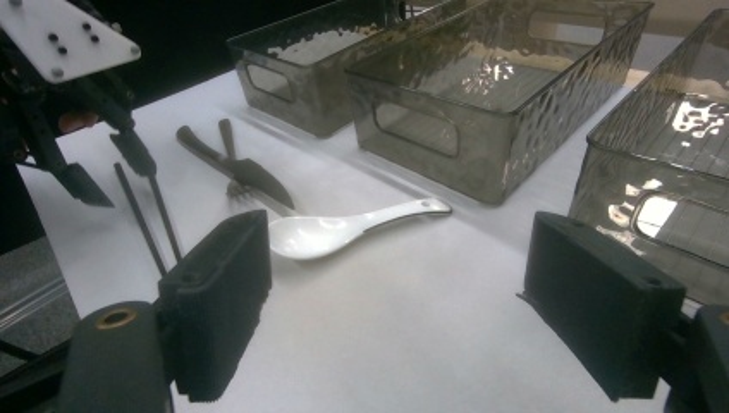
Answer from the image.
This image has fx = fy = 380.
Prompt: Identify the one closer to the camera: pixel 396,152 or pixel 638,279.
Response: pixel 638,279

Prompt: Does pixel 640,100 lie farther from the camera than pixel 513,78? (yes/no)
Response: no

Prompt: Compare the depth of pixel 169,171 and pixel 183,320; which is closer to the camera?
Response: pixel 183,320

Prompt: Using depth, how far is pixel 396,152 from pixel 640,100? Answer in centimetres. Digits only.
Response: 17.5

Prompt: Pixel 73,174 is how far from the camera? Answer in centimetres. Digits only.
Response: 26.9

